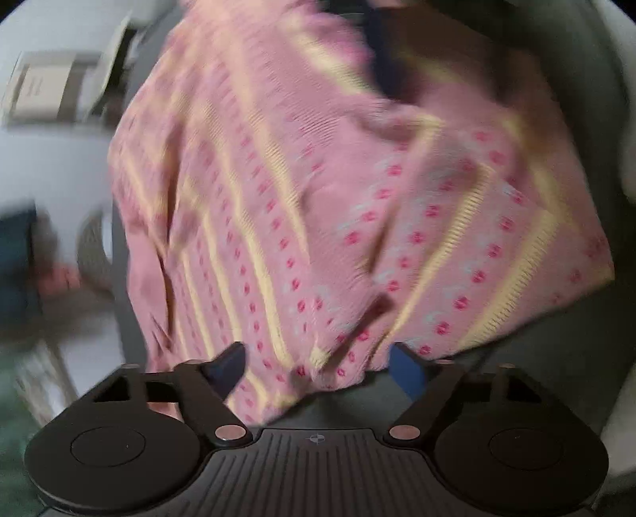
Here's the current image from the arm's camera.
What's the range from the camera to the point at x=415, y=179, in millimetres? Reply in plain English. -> That's 162 mm.
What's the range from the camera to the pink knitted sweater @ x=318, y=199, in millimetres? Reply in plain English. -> That's 209 mm.
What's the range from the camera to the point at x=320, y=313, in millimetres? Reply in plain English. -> That's 212 mm.
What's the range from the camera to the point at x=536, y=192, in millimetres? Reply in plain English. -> That's 134 mm.
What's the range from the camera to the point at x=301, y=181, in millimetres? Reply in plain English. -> That's 218 mm.
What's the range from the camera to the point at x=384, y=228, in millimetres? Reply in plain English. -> That's 178 mm.
